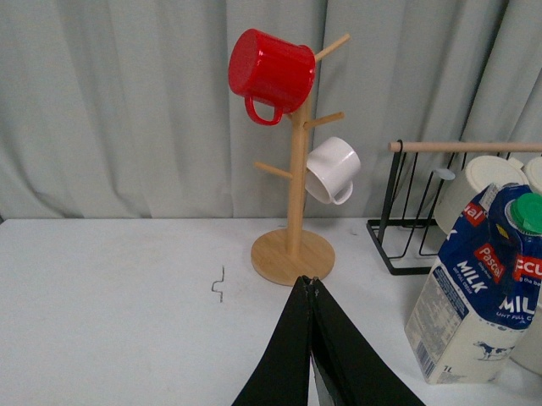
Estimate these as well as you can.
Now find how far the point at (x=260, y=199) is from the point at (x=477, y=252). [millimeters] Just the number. 339
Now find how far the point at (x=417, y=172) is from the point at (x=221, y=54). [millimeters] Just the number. 344
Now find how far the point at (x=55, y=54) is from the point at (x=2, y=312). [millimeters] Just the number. 332
